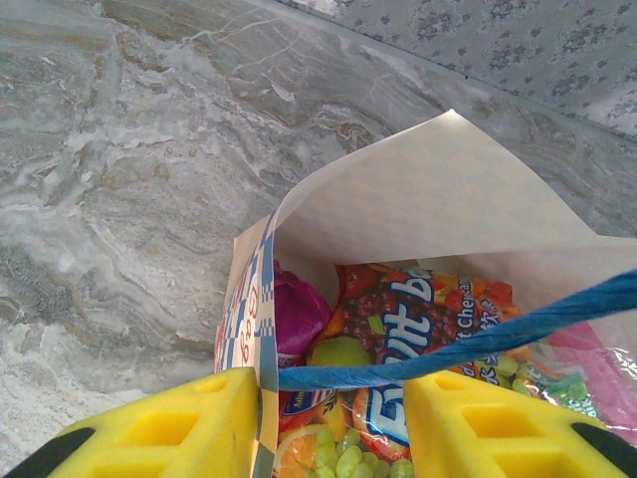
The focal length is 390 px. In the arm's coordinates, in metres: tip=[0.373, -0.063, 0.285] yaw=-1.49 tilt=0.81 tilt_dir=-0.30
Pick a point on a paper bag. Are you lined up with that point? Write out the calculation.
Paper bag: at (328, 219)
Spot straight below the gripper: (215, 365)
Gap right in the picture ≈ 0.042 m
Gap up in the picture ≈ 0.083 m
Picture right, in the arm's axes = (cos(yaw), sin(yaw)) = (cos(-1.49), sin(-1.49)) = (0.081, -0.997)
Picture up, in the arm's axes = (-sin(yaw), cos(yaw)) = (0.997, 0.081)
Move = gap right × picture right + gap up × picture up = 0.042 × (0.081, -0.997) + 0.083 × (0.997, 0.081) = (0.086, -0.035) m
New position = tip + move = (0.373, -0.063) + (0.086, -0.035) = (0.459, -0.098) m
Distance to move = √(0.086² + (-0.035)²) = 0.093 m
Lined up (within 0.02 m)? 0.093 ≥ 0.02, so no
